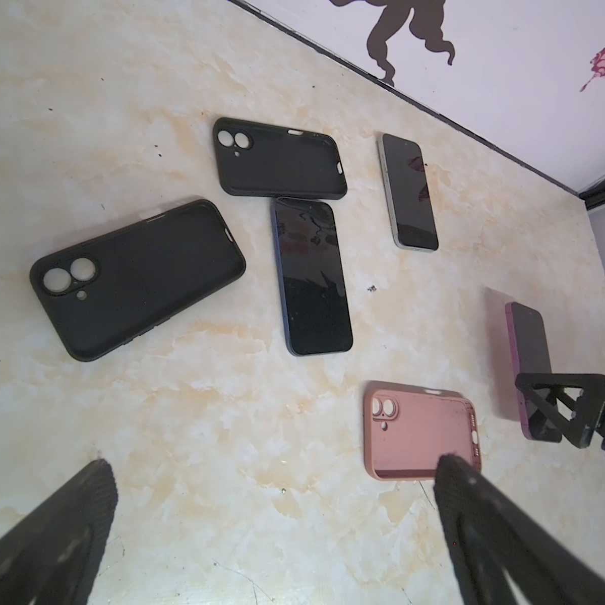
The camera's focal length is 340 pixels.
Q: From the camera's view, the grey phone located at (409, 193) is on which side of the dark phone located at (311, 278): left or right?
A: left B: right
A: B
Q: If the dark phone located at (311, 278) is towed to the left on screen, is it being pulled toward the grey phone located at (409, 193)?
A: yes B: no
A: B
